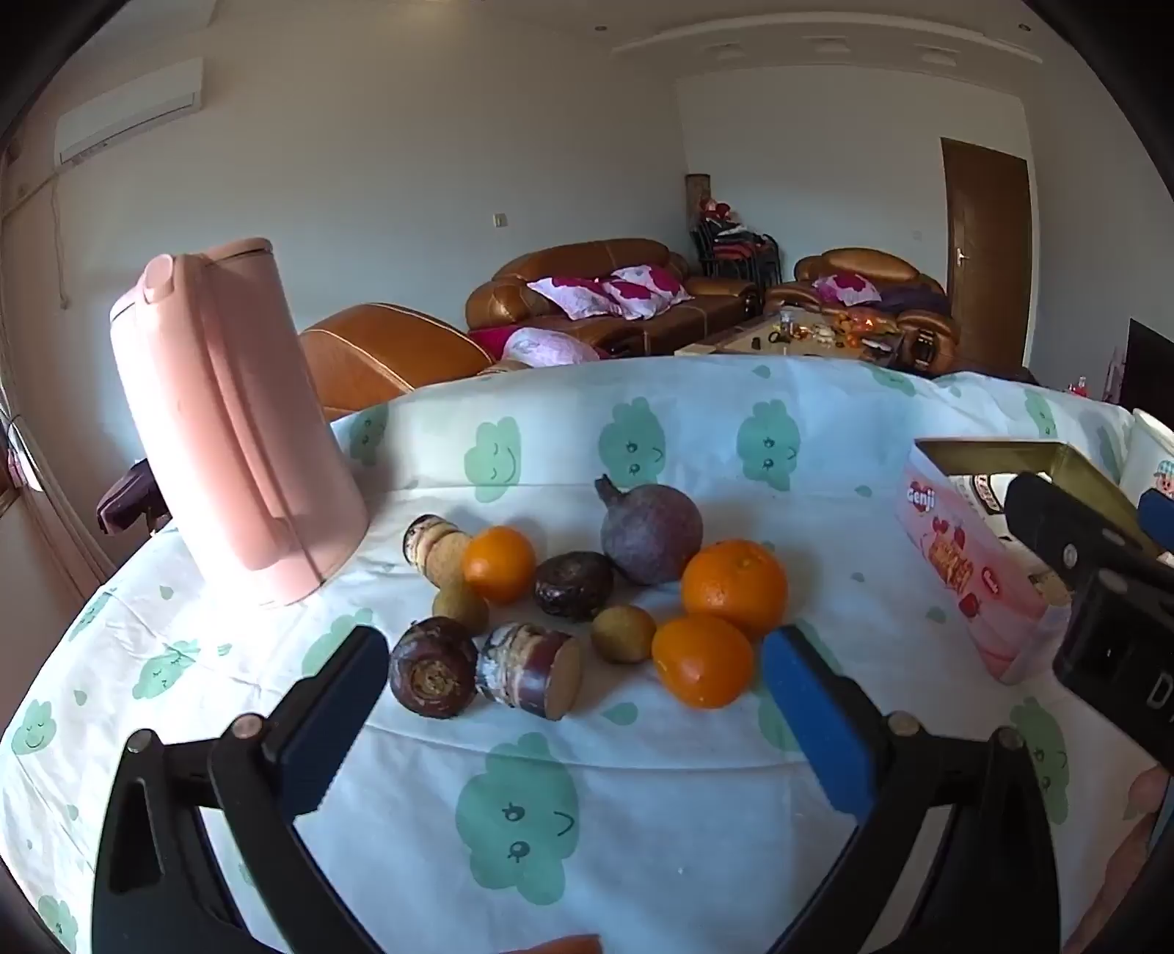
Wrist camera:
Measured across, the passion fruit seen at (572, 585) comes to 36 mm.
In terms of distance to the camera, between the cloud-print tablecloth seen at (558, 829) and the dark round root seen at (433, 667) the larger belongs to the dark round root.
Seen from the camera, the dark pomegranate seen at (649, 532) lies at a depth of 194 mm.
